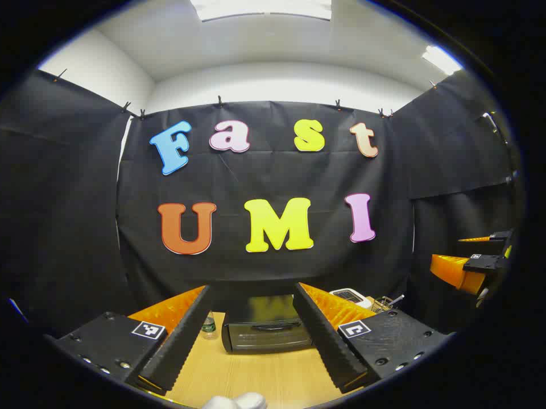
Prompt: Tell me how far into the scene the point at (190, 155) sits, measured from the camera. Use centimeters. Number only.
Response: 86.7

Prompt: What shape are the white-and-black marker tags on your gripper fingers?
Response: The marker tags are square.

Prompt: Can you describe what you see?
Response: Through a round fisheye view, I see my two gripper fingers over a wooden table with a dark boxy appliance on it, and colorful letters spelling "Fast UMI" on a black curtain behind.

Prompt: Check: the point at (367, 129) nearer than 43 centimeters to camera? Reply YES or NO.
Response: NO

Prompt: Answer this for the image: the point at (297, 326) closer to the camera than the point at (149, 123)? Reply YES or NO.
Response: YES

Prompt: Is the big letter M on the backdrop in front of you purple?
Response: No, the letter M is yellow.

Prompt: Check if the oven located at (268, 329) is closer to camera than the point at (114, 125). Reply YES or NO.
Response: YES

